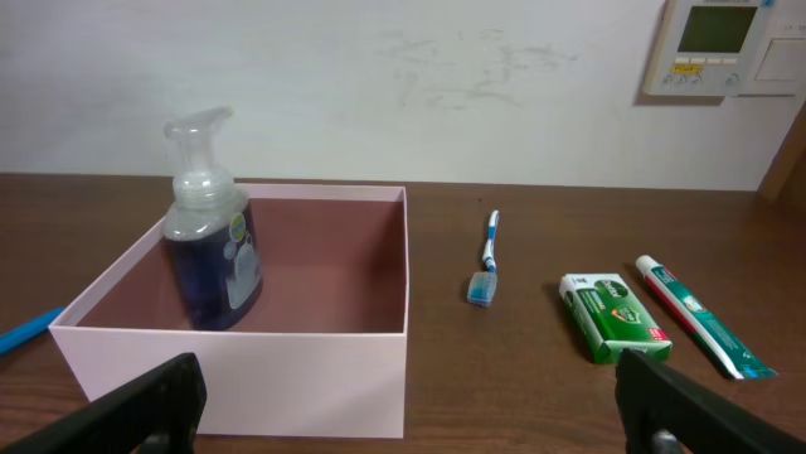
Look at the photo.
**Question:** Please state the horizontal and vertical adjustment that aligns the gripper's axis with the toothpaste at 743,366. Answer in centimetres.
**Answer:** Shift 26.1 centimetres right and 15.4 centimetres down.

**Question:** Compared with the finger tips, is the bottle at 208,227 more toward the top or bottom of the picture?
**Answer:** The bottle at 208,227 is closer to the top edge than the finger tips.

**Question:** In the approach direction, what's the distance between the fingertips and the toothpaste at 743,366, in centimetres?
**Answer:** About 16.6 centimetres, forward only.

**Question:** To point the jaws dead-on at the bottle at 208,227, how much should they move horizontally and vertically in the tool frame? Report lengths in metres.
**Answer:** The gripper should go 0.141 metres left and 0.054 metres down.

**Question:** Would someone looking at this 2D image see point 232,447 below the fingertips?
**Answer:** Yes.

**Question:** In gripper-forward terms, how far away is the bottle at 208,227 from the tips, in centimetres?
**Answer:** Around 19.7 centimetres forward.

